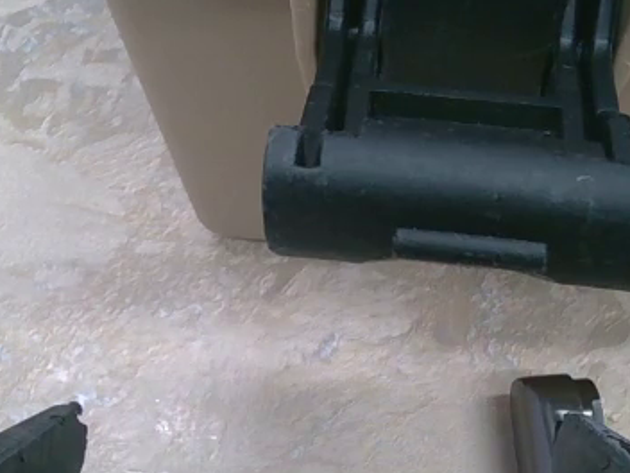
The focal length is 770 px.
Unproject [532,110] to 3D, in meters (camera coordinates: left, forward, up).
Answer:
(-0.034, 0.120, 0.020)

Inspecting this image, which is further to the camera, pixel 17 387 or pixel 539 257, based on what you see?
pixel 17 387

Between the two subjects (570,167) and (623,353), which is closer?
(570,167)

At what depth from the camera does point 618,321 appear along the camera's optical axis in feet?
0.798

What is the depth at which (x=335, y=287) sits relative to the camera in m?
0.255

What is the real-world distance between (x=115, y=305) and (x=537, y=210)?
7.57 inches

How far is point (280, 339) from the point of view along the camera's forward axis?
246 millimetres

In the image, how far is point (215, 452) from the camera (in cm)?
22.7

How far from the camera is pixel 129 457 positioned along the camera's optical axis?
228 millimetres

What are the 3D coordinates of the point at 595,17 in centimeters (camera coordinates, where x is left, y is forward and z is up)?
(-4.5, 12.4, 3.5)

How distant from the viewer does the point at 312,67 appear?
139 millimetres

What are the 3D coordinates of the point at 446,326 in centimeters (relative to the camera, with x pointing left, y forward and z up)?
(-4.3, 24.5, -2.9)

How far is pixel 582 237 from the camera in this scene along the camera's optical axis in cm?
8.9

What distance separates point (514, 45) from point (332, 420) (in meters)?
0.138

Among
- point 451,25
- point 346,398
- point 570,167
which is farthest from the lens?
point 346,398

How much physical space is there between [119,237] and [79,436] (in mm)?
129

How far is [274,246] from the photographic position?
3.90 inches

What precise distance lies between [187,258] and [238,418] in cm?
6.0

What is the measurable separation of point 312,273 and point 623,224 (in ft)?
0.576

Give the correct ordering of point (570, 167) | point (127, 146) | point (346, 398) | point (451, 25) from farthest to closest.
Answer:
point (127, 146) → point (346, 398) → point (451, 25) → point (570, 167)

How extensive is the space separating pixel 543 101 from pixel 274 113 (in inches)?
3.34

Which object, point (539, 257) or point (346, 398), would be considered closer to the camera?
point (539, 257)

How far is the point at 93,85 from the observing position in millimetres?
307
